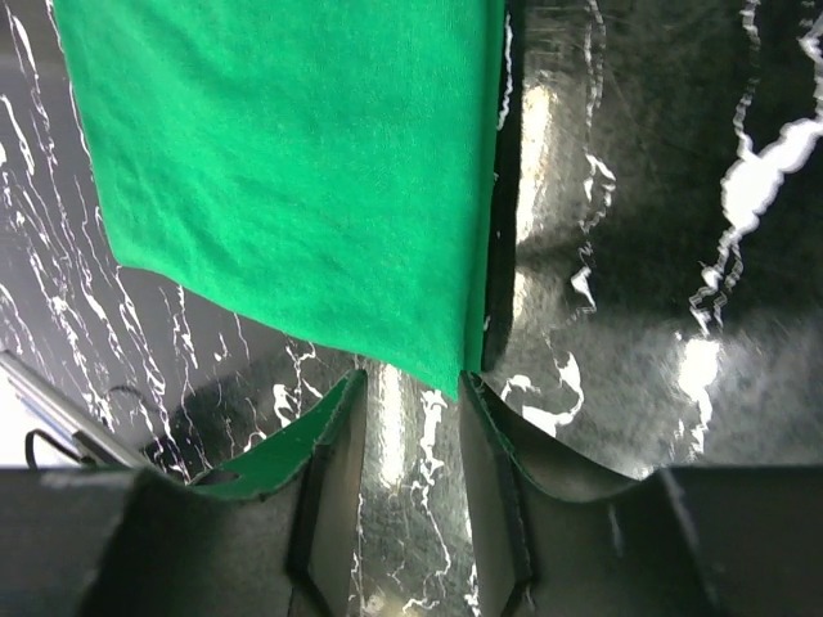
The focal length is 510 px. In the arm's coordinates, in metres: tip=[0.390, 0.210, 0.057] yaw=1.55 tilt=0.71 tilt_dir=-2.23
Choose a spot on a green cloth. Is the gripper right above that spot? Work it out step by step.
Green cloth: at (292, 153)
Spot straight below the gripper: (461, 337)
Error right in the image ≈ -0.066 m
Error up in the image ≈ 0.056 m
Image right, in the arm's axes = (cos(yaw), sin(yaw)) = (cos(1.55), sin(1.55)) = (0.021, 1.000)
Image up, in the arm's axes = (-sin(yaw), cos(yaw)) = (-1.000, 0.021)
Move = error right × image right + error up × image up = -0.066 × (0.021, 1.000) + 0.056 × (-1.000, 0.021) = (-0.057, -0.065) m
Target = tip + move = (0.390, 0.210) + (-0.057, -0.065) = (0.333, 0.145) m
Length of the move = √((-0.057)² + (-0.065)²) = 0.086 m
Lined up (within 0.02 m)? 0.086 ≥ 0.02, so no
